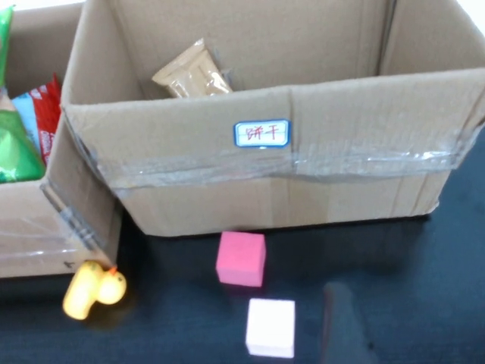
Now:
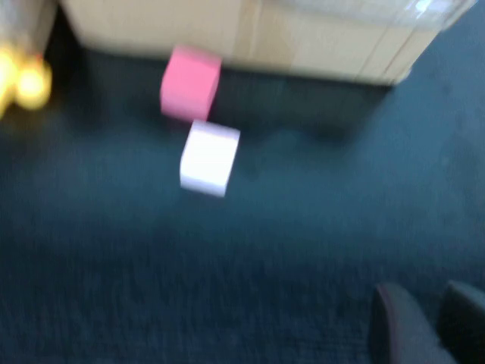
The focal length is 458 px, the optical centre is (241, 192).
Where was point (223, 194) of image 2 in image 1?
[291, 355]
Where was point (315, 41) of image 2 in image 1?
[342, 197]
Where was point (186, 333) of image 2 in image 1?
out of view
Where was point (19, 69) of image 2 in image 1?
[99, 278]
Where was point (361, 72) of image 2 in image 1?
[392, 211]
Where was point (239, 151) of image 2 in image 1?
[297, 308]
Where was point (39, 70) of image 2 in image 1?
[114, 273]
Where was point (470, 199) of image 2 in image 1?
out of view
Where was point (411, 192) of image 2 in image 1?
[475, 317]
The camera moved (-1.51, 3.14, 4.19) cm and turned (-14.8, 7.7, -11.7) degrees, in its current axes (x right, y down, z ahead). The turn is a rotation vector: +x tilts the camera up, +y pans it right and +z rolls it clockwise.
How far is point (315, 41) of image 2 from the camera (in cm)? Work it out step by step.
Same point in image 1: (342, 197)
Lens distortion: small
Without the rotation = (342, 197) rotated by (14.8, -7.7, 11.7) degrees = (290, 93)
Disparity in y = 93 - 41 = 52 px
Pixels from centre = 93 - 192 = -99 px
Depth = (focal length * move down - pixels from centre * move ahead) / disparity = (458 * 3.14 - (-99) * 4.19) / 52 = (1438.12 - (-414.81)) / 52 = 1852.93 / 52 = 35.6 cm
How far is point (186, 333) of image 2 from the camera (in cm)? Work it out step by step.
Same point in image 1: out of view, so can't triangulate
Depth ~ 32.4 cm
